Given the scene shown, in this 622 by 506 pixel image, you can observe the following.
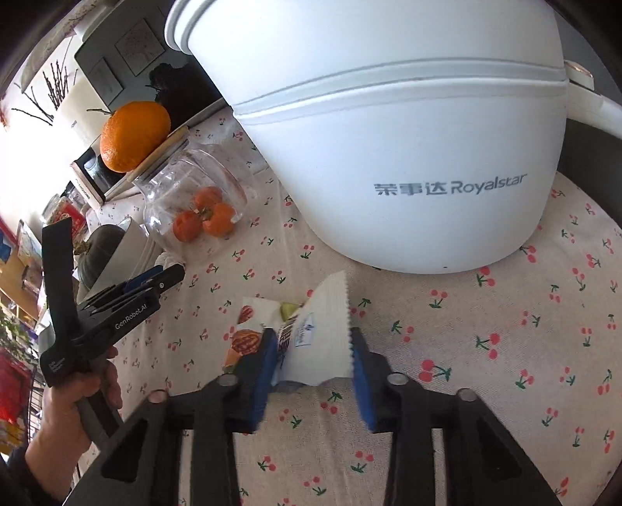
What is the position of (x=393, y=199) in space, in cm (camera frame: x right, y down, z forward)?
(3.3, -3.0, 8.9)

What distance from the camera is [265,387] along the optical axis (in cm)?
8.4

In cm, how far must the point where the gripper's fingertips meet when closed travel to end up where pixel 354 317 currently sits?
3.1

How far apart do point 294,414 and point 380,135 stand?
0.14 metres

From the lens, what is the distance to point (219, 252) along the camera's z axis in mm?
242

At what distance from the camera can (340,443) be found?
105 mm

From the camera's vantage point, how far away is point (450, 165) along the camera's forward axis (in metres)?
0.07

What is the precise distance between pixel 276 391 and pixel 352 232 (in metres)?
0.11

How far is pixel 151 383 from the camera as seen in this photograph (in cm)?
18.1

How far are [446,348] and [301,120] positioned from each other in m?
0.13

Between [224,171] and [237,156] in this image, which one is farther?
[237,156]

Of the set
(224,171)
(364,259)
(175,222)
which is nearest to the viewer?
(364,259)

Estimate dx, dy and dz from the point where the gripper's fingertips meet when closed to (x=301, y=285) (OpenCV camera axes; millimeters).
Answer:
(-9, -28, 46)

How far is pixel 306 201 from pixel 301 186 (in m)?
0.01

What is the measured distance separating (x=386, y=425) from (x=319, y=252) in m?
0.14

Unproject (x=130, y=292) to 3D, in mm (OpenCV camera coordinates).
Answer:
(-156, 16, 162)

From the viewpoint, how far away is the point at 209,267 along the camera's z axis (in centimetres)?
23.7

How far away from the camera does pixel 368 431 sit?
0.341 ft

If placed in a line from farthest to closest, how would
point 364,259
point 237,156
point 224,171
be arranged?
point 237,156
point 224,171
point 364,259

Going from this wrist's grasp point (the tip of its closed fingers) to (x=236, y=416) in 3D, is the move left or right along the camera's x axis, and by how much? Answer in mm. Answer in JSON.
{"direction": "left", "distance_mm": 26}

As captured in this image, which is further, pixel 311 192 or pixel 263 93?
pixel 311 192

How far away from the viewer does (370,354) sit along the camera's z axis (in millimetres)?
95

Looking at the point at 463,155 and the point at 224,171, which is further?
the point at 224,171

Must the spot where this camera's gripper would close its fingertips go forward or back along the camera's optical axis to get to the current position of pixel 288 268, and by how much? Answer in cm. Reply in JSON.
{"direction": "forward", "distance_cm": 5.9}

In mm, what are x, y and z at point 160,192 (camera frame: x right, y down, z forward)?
(-155, -83, 198)

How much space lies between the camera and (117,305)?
5.51 inches

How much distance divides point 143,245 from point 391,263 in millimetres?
299
